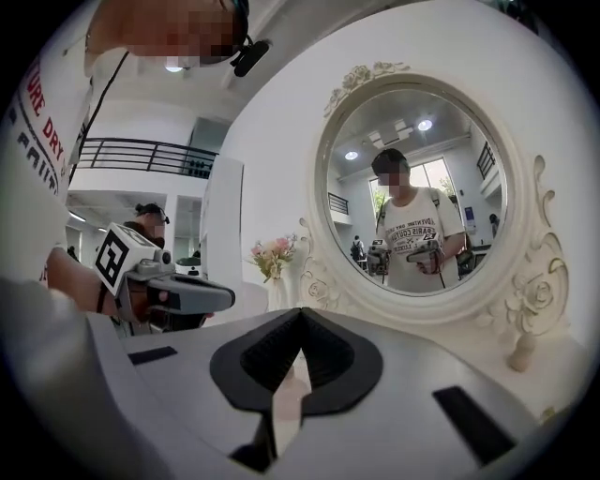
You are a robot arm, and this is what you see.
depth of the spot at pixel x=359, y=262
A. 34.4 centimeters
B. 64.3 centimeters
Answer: A
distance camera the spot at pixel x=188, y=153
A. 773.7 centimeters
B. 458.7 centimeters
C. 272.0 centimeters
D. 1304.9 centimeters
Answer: C
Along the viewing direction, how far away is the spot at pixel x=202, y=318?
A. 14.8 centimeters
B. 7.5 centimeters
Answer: A
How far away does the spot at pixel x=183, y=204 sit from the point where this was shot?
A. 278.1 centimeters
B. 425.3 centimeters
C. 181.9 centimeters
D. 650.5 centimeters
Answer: A
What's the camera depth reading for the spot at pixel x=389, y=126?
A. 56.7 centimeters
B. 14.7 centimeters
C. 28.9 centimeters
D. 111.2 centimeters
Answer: C
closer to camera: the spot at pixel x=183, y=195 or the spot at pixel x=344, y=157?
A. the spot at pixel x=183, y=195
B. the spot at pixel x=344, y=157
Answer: B
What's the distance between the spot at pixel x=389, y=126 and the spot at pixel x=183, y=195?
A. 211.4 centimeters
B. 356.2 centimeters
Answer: B
